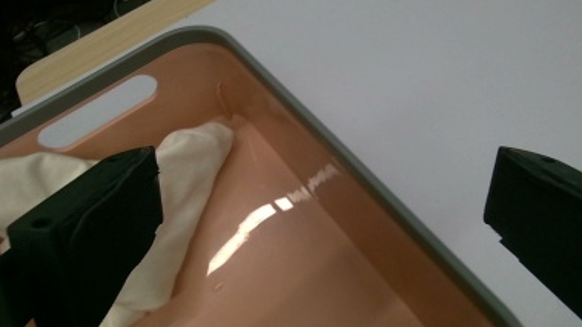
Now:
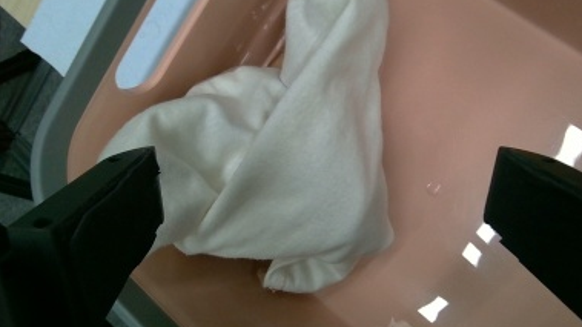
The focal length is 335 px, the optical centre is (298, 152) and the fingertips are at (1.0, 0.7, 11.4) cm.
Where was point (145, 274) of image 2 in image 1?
out of view
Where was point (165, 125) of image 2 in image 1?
[44, 165]
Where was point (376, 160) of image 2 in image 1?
[172, 239]
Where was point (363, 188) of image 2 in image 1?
[152, 253]
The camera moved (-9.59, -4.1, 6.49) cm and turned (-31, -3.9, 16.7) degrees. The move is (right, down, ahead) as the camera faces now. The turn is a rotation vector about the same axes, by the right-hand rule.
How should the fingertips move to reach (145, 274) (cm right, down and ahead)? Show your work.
In image 1: out of view, so can't triangulate
Depth by eye: about 13.5 cm
Right of the camera = (x - centre x) * depth / focal length = (145 - 298) * 13.5 / 335 = -6.2 cm
Down from the camera = (y - centre y) * depth / focal length = (274 - 152) * 13.5 / 335 = 4.9 cm
Offset = (right, down, depth) - fingertips = (-6.2, 4.9, 13.5) - (1.0, 0.7, 11.4) = (-7.2, 4.2, 2.1) cm
Between the fingers? no
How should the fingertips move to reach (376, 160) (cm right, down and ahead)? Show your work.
In image 1: (172, 239)
Lens distortion: small
Corrected for the turn = (172, 239) rotated by (31, 3.9, -16.7) degrees = (202, 85)
Disparity in x = 202 - 376 = -174 px
Pixels from centre = 202 - 298 = -96 px
Depth = (focal length * move right - pixels from centre * move ahead) / disparity = (335 * (-9.59) - (-96) * 6.49) / (-174) = (-3212.65 - (-623.04)) / (-174) = -2589.61 / (-174) = 14.9 cm
Right of the camera = (x - centre x) * depth / focal length = (376 - 298) * 14.9 / 335 = 3.5 cm
Down from the camera = (y - centre y) * depth / focal length = (160 - 152) * 14.9 / 335 = 0.4 cm
Offset = (right, down, depth) - fingertips = (3.5, 0.4, 14.9) - (1.0, 0.7, 11.4) = (2.5, -0.3, 3.5) cm
Between the fingers? no
